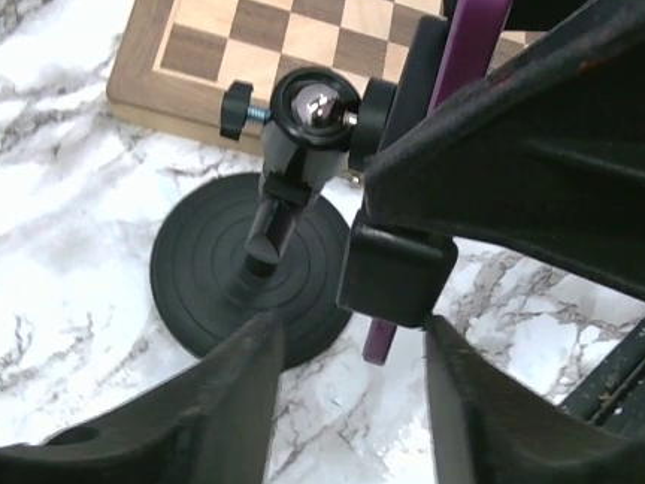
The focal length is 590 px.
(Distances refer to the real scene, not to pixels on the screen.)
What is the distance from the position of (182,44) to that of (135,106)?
0.05 meters

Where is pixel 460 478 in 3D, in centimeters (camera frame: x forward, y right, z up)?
(8.8, 2.1, -3.7)

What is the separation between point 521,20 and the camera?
157mm

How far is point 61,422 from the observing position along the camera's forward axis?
0.29 m

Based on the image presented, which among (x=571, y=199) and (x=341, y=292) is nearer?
(x=571, y=199)

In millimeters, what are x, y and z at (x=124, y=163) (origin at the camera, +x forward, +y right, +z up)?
(335, -109, 43)

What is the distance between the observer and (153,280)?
0.30 metres

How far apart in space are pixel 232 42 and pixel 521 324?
0.24 m

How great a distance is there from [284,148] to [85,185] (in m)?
0.20

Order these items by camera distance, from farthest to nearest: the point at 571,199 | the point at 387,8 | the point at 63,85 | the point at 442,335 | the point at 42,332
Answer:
1. the point at 387,8
2. the point at 63,85
3. the point at 42,332
4. the point at 442,335
5. the point at 571,199

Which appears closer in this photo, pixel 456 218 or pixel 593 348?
pixel 456 218

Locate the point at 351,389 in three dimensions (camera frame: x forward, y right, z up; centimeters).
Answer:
(31.9, 1.6, -8.1)

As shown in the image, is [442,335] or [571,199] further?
[442,335]

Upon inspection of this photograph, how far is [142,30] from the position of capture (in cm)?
33.4

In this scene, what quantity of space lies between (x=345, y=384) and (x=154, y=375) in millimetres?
99

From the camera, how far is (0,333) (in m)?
0.30

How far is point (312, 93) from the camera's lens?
164 millimetres

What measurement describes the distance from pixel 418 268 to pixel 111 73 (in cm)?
25.7

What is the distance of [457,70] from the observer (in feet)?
0.32

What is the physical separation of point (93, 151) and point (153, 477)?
295mm

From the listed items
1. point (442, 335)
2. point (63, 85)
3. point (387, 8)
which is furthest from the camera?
point (387, 8)

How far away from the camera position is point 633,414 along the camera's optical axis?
13.55 inches

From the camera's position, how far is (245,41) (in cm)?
34.4
